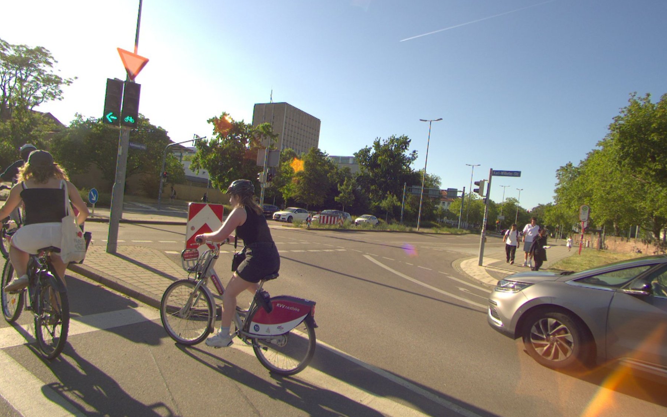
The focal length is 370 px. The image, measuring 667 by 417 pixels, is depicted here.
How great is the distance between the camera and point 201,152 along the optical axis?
4500 centimetres

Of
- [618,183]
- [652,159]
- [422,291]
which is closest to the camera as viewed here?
[422,291]

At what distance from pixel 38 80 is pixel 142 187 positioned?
16398 mm

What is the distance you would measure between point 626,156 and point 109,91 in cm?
2504

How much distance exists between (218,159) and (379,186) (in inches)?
1584

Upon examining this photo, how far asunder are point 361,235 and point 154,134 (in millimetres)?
21946

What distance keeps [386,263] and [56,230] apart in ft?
31.7

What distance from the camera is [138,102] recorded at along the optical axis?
6.91 metres

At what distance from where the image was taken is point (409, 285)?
890 centimetres

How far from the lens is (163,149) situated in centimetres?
3327

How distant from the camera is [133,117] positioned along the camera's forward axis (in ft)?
22.5

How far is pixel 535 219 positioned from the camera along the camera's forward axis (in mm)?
14674

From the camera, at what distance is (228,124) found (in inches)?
1788

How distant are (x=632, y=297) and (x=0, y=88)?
63.2 m

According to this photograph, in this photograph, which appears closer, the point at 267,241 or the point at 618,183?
the point at 267,241

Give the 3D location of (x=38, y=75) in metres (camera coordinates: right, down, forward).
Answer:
(-36.59, -15.85, 46.19)

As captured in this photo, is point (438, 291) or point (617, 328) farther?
point (438, 291)

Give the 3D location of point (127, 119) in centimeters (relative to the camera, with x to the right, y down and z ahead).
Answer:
(-380, -158, 681)

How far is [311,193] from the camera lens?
64.7m

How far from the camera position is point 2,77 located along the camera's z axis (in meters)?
45.7

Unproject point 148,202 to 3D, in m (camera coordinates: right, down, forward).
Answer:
(-18.08, -0.55, 36.08)

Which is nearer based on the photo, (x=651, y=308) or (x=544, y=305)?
(x=651, y=308)

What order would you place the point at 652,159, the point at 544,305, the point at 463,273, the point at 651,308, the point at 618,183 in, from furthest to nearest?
1. the point at 618,183
2. the point at 652,159
3. the point at 463,273
4. the point at 544,305
5. the point at 651,308
